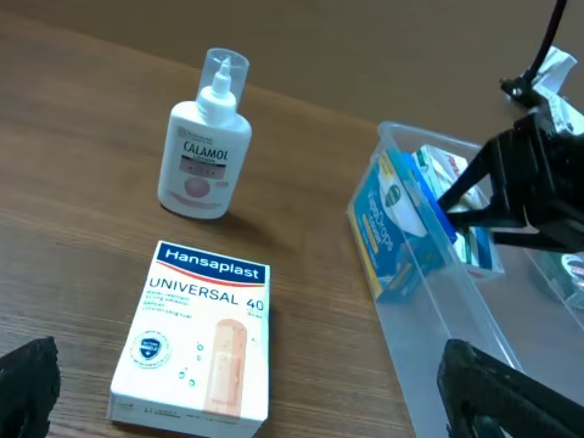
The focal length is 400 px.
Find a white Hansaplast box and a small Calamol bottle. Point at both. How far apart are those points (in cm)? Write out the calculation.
White Hansaplast box: at (190, 387), depth ≈ 20.3 cm
Small Calamol bottle: at (208, 132), depth ≈ 28.7 cm
Offset across the image ≈ 15.0 cm
Depth offset = 28.7 − 20.3 = 8.4 cm
Straight-line distance = √(offset across the image² + depth offset²) = √(15.0² + 8.4²) = 17.2 cm
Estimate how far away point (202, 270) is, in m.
0.258
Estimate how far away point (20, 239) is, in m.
0.284
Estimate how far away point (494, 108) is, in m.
0.592
